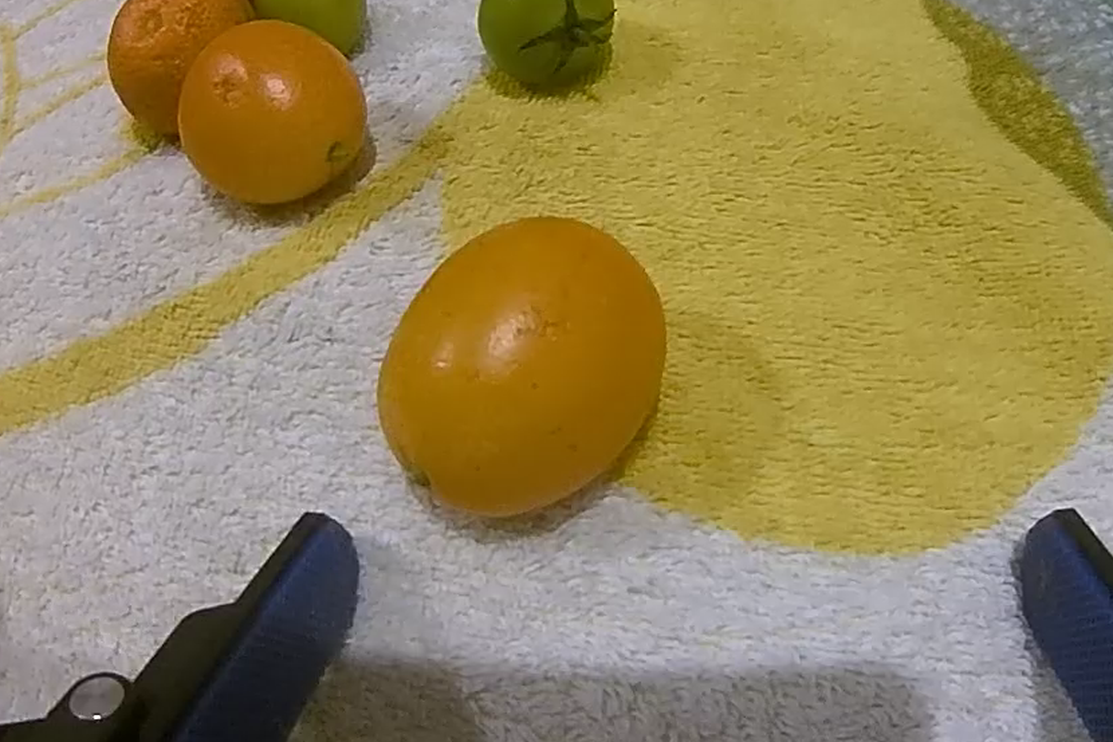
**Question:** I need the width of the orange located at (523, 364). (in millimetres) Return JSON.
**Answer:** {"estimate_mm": 35}

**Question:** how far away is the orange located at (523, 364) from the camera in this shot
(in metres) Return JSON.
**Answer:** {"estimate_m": 0.098}

